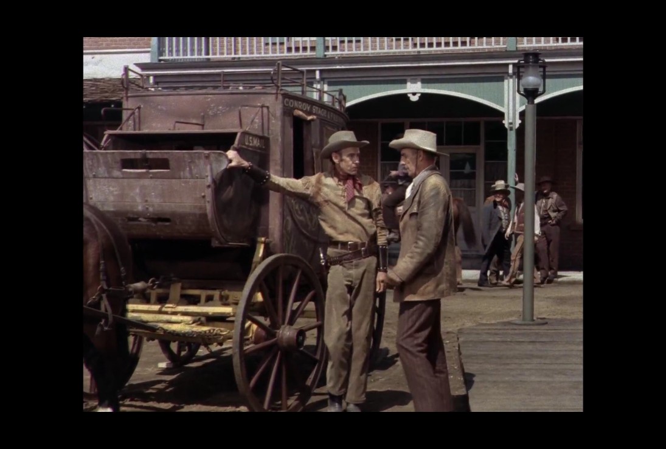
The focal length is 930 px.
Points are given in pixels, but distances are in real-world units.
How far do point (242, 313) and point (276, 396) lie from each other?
1.45 meters

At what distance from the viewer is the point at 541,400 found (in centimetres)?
557

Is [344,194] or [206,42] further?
[206,42]

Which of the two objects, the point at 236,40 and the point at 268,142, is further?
the point at 236,40

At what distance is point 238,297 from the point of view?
6.77 m

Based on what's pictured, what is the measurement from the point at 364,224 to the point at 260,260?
2.76 ft

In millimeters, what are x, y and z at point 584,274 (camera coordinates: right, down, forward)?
(1630, 325, 6023)

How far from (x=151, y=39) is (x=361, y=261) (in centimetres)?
1229

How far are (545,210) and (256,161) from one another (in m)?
9.50

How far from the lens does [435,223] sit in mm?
5270

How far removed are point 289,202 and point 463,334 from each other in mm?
2110

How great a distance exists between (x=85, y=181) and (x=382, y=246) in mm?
2106

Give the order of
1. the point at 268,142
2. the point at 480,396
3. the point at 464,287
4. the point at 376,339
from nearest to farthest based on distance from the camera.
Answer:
the point at 480,396
the point at 268,142
the point at 376,339
the point at 464,287

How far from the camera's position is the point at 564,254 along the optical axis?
1788cm

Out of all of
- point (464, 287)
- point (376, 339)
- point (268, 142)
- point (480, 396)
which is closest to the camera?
point (480, 396)

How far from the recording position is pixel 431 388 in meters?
5.26

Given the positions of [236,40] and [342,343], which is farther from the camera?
[236,40]

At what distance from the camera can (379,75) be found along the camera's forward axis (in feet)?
52.2

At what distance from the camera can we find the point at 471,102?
57.1 feet

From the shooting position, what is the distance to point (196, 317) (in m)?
6.46

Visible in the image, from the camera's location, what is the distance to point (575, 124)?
17.8 meters

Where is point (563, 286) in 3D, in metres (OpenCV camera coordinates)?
(3.73, 1.00, 15.04)

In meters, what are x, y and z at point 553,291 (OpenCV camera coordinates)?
(3.36, 1.02, 14.19)
